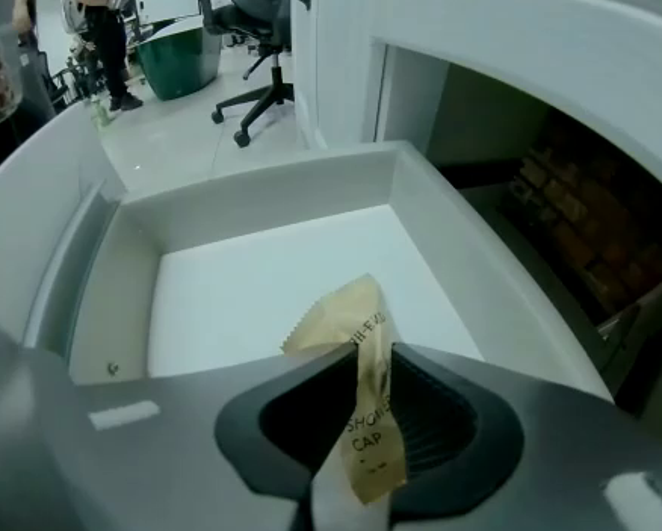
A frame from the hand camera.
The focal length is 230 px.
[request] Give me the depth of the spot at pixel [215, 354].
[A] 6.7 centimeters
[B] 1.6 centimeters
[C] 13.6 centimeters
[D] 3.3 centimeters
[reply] [C] 13.6 centimeters
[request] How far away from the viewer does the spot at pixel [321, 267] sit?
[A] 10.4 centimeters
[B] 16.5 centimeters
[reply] [B] 16.5 centimeters
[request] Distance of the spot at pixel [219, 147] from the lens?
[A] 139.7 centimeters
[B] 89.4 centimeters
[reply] [B] 89.4 centimeters
